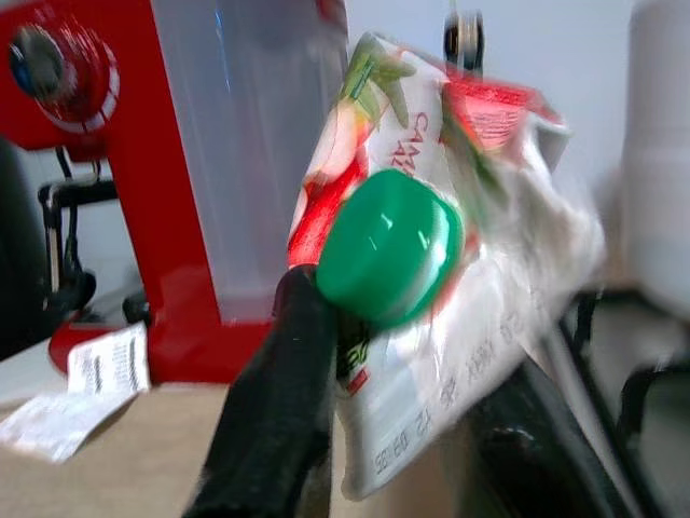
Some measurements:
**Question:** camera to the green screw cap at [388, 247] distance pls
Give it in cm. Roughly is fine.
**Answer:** 7 centimeters.

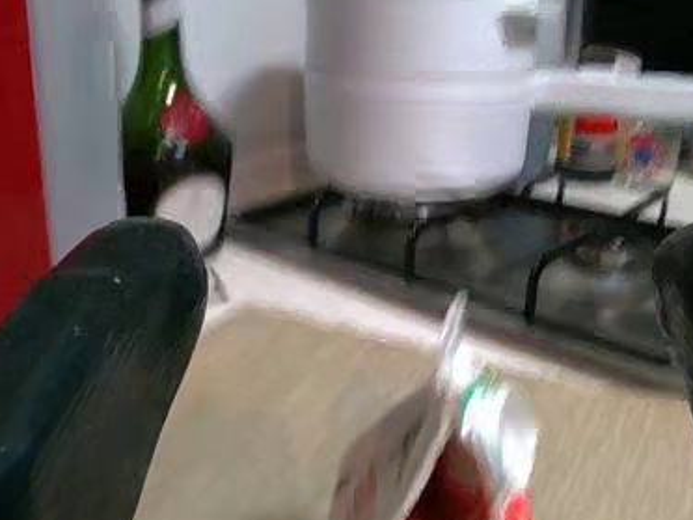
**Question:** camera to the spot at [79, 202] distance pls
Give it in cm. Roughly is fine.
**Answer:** 38 centimeters.

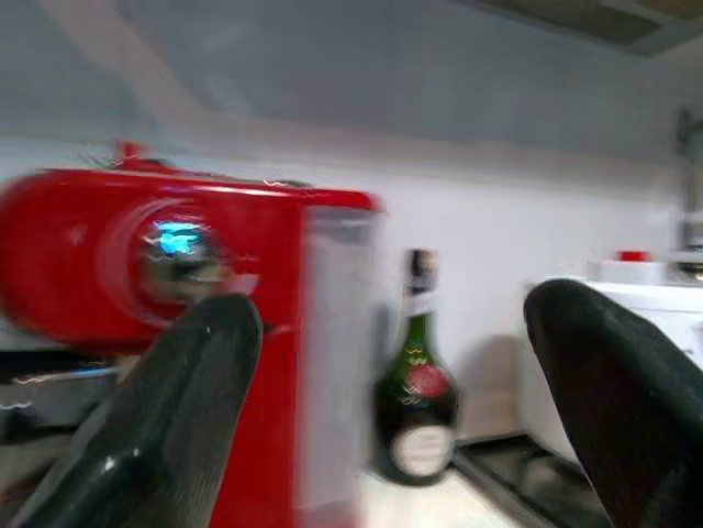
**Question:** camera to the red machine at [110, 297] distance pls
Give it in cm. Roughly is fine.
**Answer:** 25 centimeters.

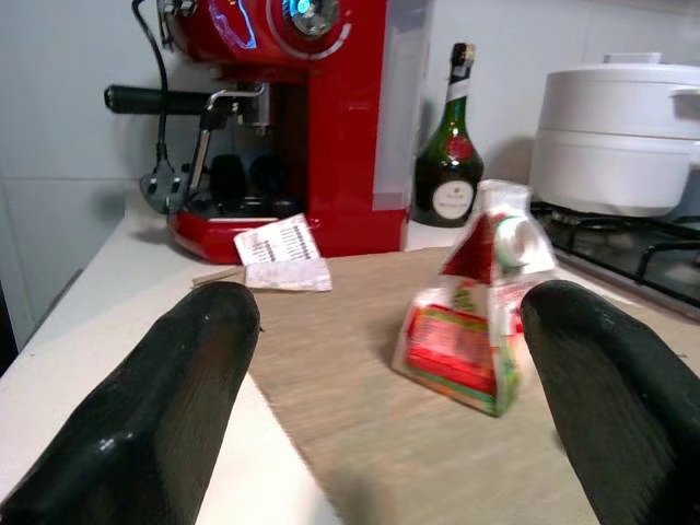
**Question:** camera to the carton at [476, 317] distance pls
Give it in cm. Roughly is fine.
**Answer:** 24 centimeters.

